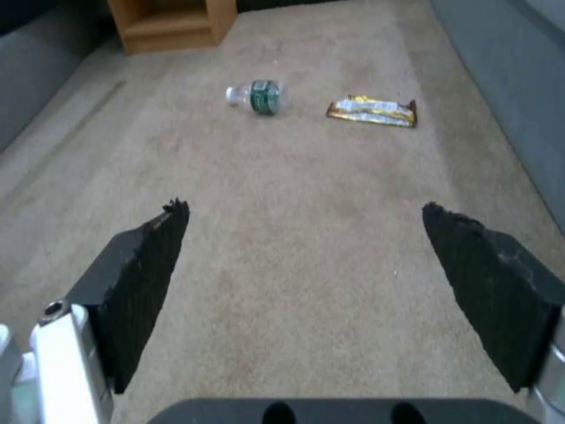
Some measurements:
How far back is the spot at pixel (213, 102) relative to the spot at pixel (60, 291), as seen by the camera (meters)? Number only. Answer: 0.337
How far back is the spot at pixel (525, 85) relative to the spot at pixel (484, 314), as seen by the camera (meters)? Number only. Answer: 0.394
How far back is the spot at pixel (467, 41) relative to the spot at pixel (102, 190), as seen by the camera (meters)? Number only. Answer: 0.096
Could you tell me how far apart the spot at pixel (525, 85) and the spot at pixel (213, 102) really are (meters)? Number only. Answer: 0.696
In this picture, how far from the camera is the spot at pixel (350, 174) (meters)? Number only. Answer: 0.561
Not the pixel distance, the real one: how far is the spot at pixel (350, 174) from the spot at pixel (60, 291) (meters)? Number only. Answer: 0.533
